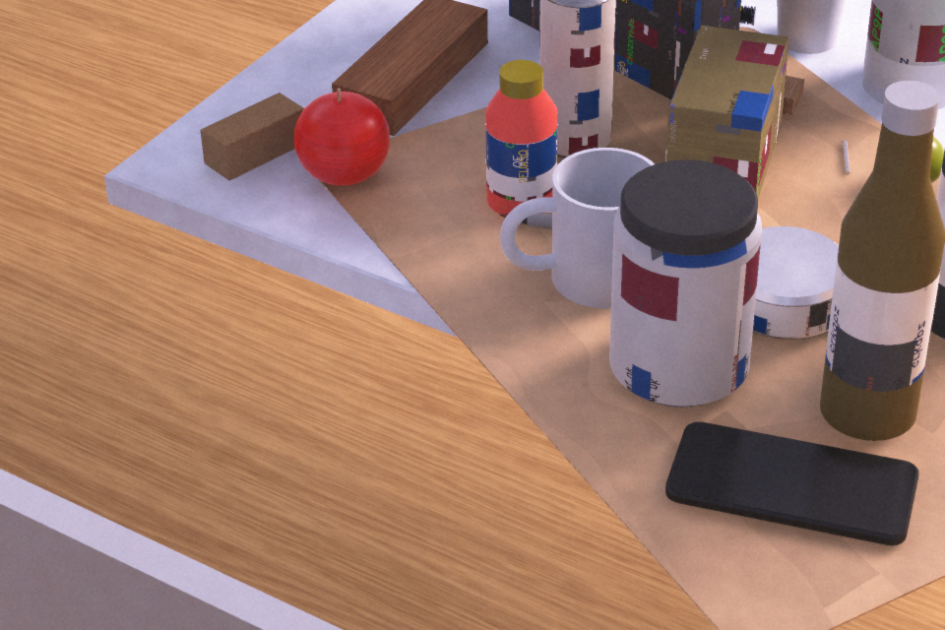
Prompt: Which is nearer to the camera, would you say: the box at pixel 251,136 or the phone at pixel 793,482?
Response: the phone

Prompt: If you measured from the camera, would the mug at pixel 579,222 or the spot at pixel 627,102 be closer?
Response: the mug at pixel 579,222

Prompt: The bottle at pixel 520,138 is how far from the box at pixel 251,136 (m)? Roughly is fine.
Response: 0.2 m

Prompt: What's the camera's distance to the bottle at pixel 520,138 (m)? Roughly is fine.
Response: 1.4 m

Prompt: Depth reading at the spot at pixel 514,432 (m)? Roughly is fine.
Response: 2.2 m

Prompt: Which of the spot at pixel 820,491 and the spot at pixel 730,166 is at the front, depth-wise?
Response: the spot at pixel 820,491

Prompt: Need the closer of the spot at pixel 386,414 and the spot at pixel 220,148 to the camera.
Response: the spot at pixel 220,148

